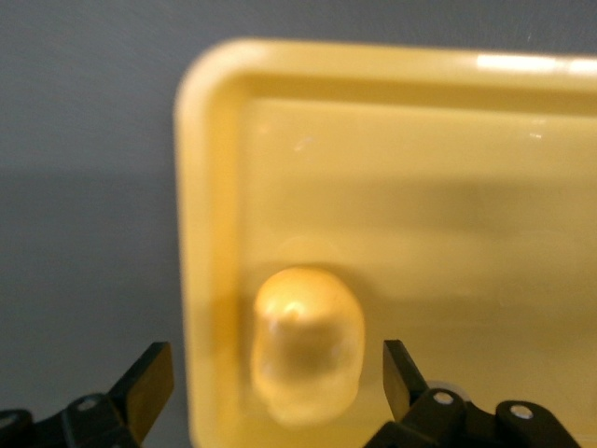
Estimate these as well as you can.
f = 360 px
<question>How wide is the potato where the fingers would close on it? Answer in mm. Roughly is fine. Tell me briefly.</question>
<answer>61 mm, roughly.</answer>
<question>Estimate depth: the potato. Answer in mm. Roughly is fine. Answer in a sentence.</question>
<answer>I'd say 185 mm.</answer>
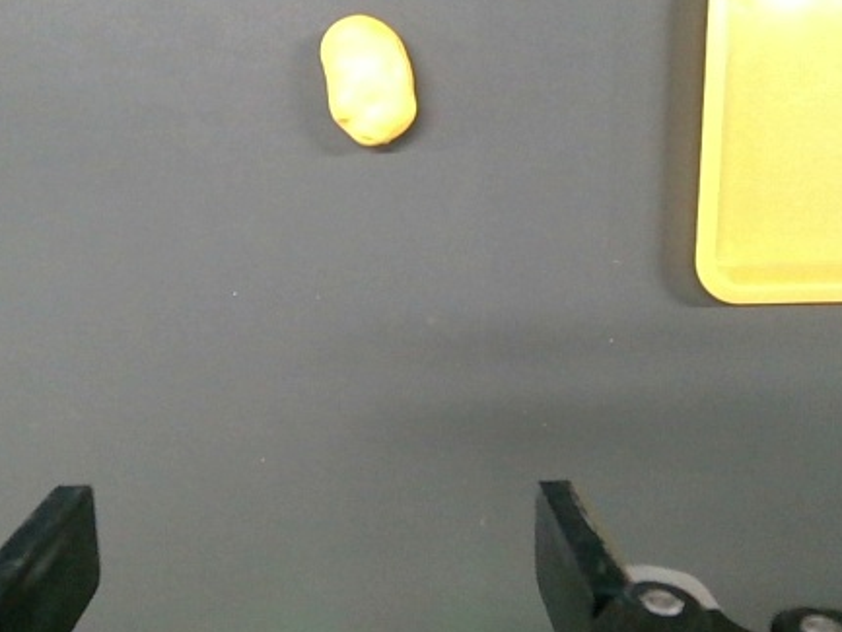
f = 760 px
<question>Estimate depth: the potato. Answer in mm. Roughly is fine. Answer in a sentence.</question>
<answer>I'd say 530 mm.</answer>
